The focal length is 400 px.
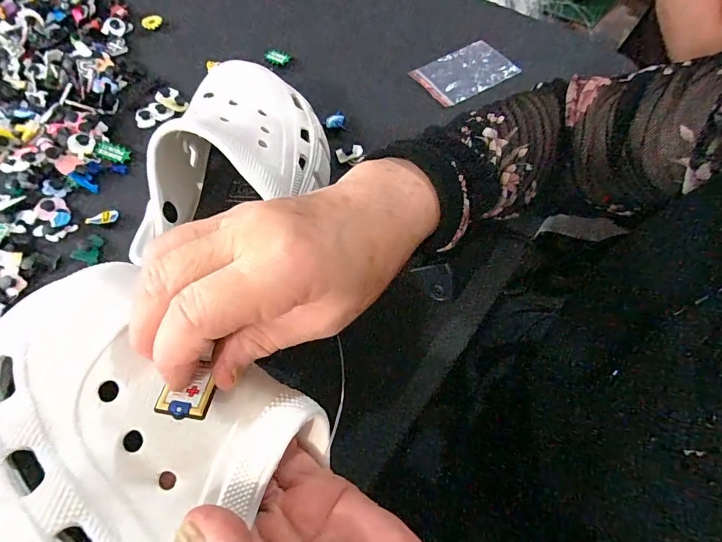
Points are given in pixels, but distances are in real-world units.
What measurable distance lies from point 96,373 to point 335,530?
0.123m

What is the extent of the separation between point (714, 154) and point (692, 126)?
19 mm

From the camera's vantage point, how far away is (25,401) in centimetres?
16.0

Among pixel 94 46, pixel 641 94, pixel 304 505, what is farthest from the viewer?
pixel 94 46

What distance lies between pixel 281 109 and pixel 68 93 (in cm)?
27.3

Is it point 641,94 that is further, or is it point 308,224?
point 641,94

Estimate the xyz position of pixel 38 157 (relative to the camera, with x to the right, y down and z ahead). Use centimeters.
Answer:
(-31.1, -10.9, 38.5)

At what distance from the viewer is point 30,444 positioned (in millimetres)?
156

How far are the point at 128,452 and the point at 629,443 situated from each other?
29.6cm

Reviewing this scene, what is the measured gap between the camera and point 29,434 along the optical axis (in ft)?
0.514

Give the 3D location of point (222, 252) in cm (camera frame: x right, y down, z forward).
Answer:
(-5.1, -0.7, 14.7)

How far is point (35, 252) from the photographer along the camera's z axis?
0.354 m

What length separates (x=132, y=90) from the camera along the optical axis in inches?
18.10

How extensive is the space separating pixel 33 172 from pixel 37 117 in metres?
0.084

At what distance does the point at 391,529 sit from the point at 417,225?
0.446 ft

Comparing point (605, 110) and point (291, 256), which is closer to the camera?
point (291, 256)

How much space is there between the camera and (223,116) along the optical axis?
30.6 cm

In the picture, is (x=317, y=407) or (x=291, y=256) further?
(x=317, y=407)

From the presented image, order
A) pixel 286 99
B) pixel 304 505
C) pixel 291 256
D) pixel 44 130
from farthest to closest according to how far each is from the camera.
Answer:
pixel 44 130 > pixel 286 99 > pixel 304 505 > pixel 291 256

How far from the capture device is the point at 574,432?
28.0cm

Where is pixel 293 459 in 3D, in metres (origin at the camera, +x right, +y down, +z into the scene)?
(-0.032, 0.089, 0.188)

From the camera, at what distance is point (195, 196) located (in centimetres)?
31.8

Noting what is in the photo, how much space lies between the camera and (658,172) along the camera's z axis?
243 millimetres
